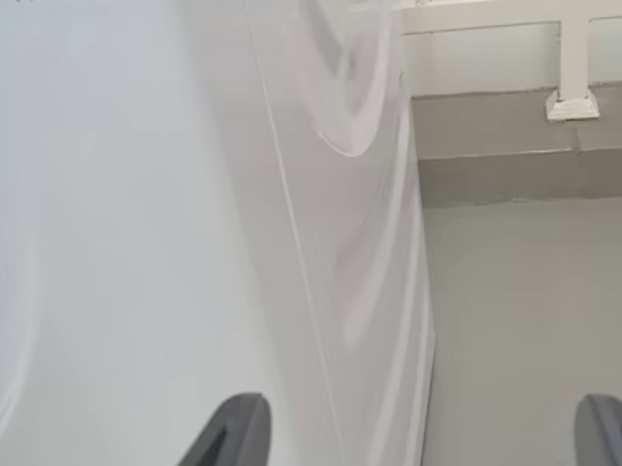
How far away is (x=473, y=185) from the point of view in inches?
41.56

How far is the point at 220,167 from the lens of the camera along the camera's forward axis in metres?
0.251

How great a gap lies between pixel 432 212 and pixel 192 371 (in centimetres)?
82.1

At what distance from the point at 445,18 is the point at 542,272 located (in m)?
0.388

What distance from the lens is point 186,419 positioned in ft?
0.993

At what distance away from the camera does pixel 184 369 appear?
11.42 inches

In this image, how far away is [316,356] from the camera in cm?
33.6

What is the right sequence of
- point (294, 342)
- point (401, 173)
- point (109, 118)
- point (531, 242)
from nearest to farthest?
point (109, 118)
point (294, 342)
point (401, 173)
point (531, 242)

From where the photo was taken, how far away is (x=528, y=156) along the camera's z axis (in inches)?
40.26

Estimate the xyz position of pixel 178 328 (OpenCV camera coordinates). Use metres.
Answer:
(-0.047, 0.034, 0.281)

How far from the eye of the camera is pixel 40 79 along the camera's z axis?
24.5cm

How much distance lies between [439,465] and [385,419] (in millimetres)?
193

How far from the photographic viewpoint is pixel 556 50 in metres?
1.140

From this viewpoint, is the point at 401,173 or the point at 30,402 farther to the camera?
the point at 401,173

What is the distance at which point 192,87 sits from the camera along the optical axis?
0.784ft

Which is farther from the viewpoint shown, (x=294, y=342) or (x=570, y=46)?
(x=570, y=46)

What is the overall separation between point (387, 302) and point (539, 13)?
684 millimetres

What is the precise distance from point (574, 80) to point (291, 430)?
0.913 meters

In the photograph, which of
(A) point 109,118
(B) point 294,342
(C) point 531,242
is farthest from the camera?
(C) point 531,242

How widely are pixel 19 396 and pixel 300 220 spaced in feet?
0.434

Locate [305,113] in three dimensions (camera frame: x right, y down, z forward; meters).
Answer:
(-0.002, -0.051, 0.349)

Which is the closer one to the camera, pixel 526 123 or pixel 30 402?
pixel 30 402

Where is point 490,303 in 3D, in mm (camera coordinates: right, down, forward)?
(202, 77, 858)
